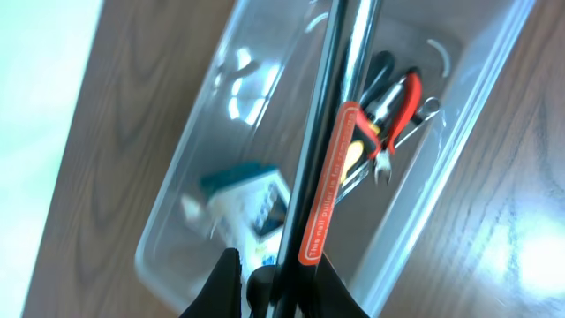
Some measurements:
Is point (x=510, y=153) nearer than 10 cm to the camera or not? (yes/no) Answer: No
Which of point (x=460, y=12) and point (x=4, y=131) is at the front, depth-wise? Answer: Point (x=460, y=12)
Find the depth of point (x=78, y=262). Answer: 39 cm
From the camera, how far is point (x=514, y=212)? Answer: 24 cm
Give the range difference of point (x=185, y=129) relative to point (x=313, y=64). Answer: 5 cm
